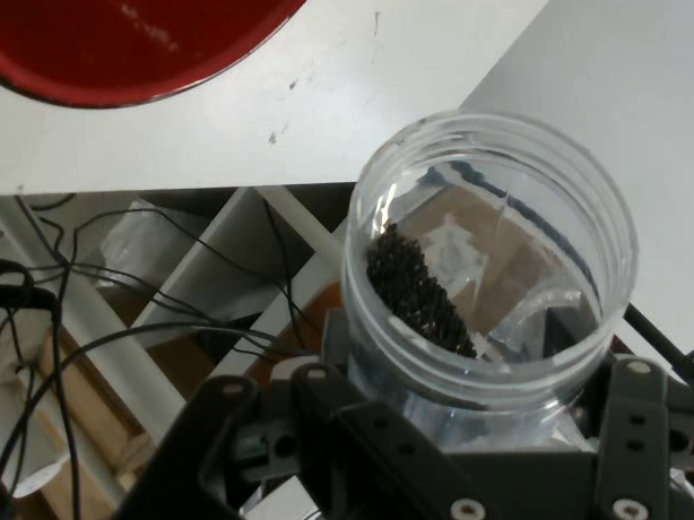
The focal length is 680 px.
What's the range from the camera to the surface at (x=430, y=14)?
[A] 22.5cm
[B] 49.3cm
B
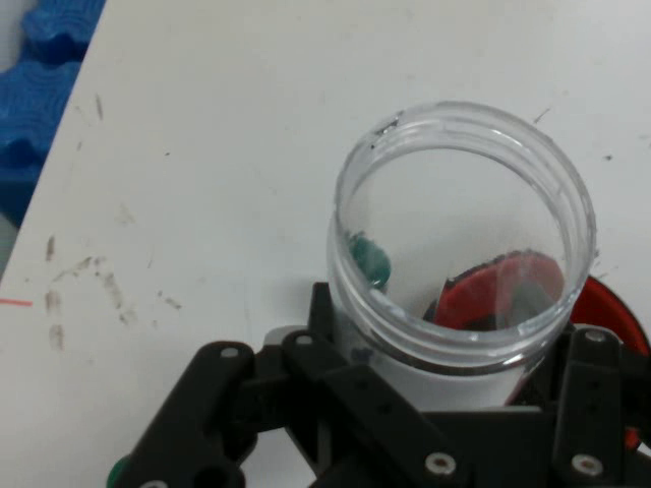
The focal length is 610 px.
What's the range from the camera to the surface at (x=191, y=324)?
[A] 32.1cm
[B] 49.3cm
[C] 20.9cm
B
